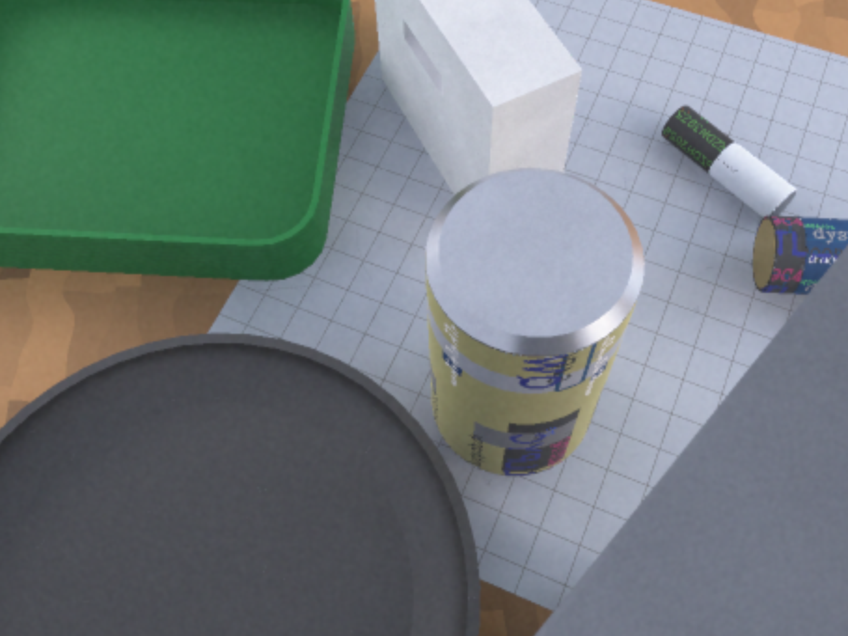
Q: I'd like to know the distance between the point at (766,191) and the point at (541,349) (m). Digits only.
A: 0.20
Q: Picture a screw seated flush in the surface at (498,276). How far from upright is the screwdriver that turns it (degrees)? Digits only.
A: 0
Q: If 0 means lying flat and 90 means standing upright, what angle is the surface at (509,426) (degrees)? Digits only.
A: 90
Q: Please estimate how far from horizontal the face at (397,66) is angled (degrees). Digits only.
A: 90
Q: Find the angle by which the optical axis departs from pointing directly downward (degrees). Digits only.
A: 27
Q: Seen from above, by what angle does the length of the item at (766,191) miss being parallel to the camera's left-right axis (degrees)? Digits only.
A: 49
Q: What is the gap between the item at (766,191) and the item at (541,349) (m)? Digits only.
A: 0.11
